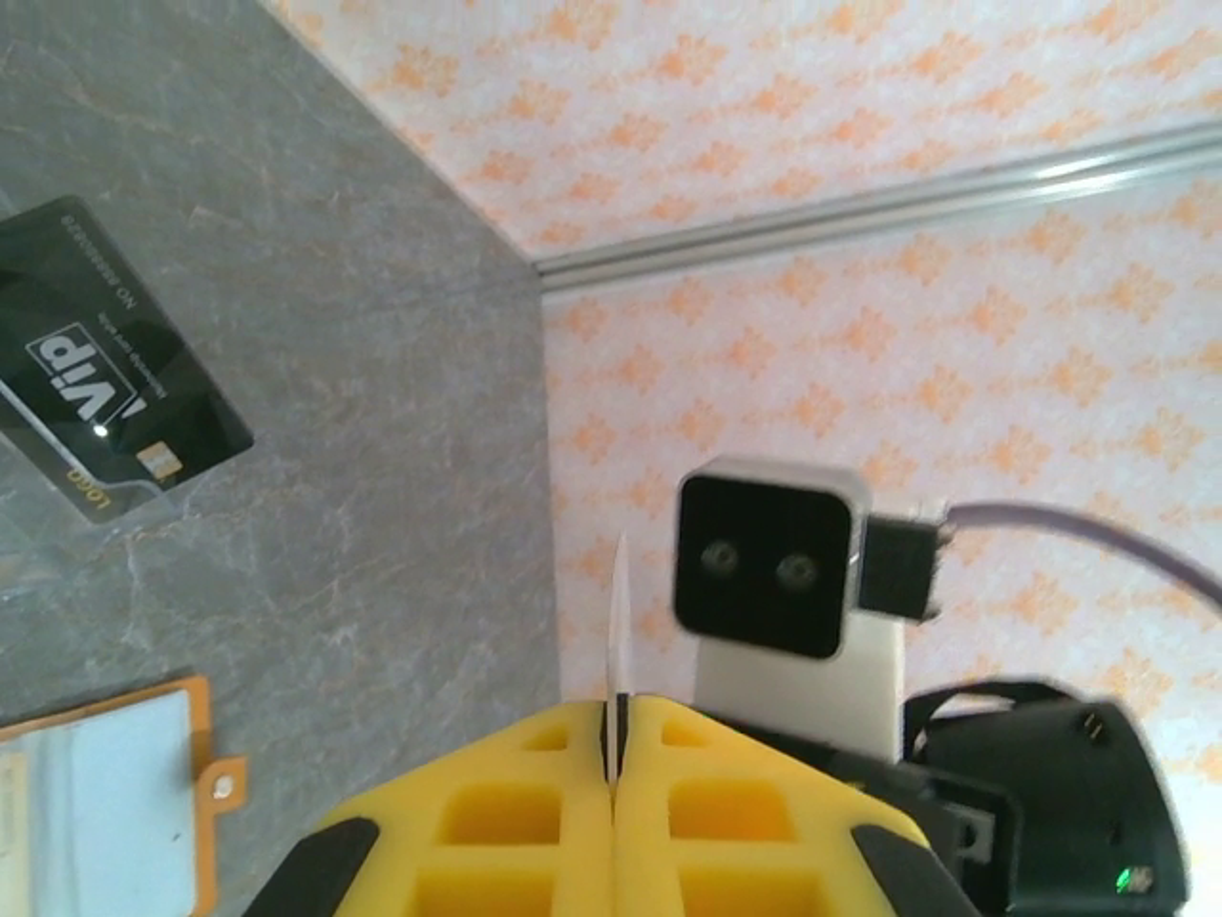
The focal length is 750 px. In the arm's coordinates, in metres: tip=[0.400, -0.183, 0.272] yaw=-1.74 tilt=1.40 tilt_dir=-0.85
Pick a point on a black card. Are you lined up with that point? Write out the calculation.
Black card: at (115, 392)
Spot straight below the gripper: left of the picture
Error right in the picture ≈ 0.044 m
Error up in the picture ≈ 0.101 m
Picture right, in the arm's axes = (cos(yaw), sin(yaw)) = (cos(-1.74), sin(-1.74)) = (-0.168, -0.986)
Picture up, in the arm's axes = (-sin(yaw), cos(yaw)) = (0.986, -0.168)
Move = error right * picture right + error up * picture up = 0.044 * (-0.168, -0.986) + 0.101 * (0.986, -0.168) = (0.092, -0.060) m
Goal = tip + move = (0.400, -0.183) + (0.092, -0.060) = (0.492, -0.243) m
Distance to move = sqrt(0.092^2 + (-0.060)^2) = 0.110 m
Lined up (within 0.02 m)? 0.110 >= 0.02, so no
